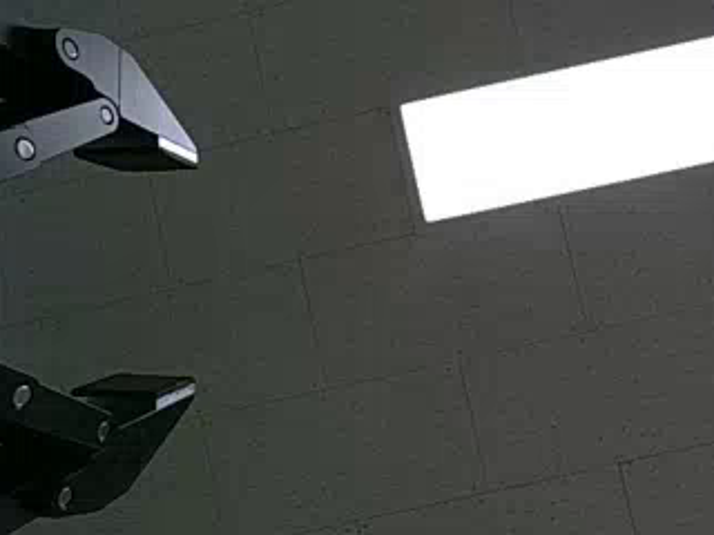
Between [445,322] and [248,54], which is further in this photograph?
[248,54]

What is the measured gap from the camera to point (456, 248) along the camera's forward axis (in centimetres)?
106.1

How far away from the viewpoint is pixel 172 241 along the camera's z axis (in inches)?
44.43

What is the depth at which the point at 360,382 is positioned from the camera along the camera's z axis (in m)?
1.069

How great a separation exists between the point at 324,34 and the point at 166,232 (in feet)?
1.910

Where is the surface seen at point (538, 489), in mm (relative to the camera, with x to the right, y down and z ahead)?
(399, 487, 1016)

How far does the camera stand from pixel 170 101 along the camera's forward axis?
1148mm

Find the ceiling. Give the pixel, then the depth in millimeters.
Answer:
[371,324], 1073 millimeters

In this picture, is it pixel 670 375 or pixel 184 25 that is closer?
pixel 670 375

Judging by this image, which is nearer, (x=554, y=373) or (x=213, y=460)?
(x=554, y=373)

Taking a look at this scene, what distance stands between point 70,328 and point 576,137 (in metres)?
1.226

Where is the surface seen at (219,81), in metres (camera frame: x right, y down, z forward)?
(-0.313, -0.429, 1.138)

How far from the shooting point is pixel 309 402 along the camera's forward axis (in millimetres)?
1078

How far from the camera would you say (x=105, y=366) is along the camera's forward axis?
3.707 feet

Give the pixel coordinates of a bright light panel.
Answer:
(641, 112)

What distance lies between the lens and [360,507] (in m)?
1.055

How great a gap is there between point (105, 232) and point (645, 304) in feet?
4.025

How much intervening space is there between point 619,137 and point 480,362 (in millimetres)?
596

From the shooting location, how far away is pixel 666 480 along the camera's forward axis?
0.988 meters
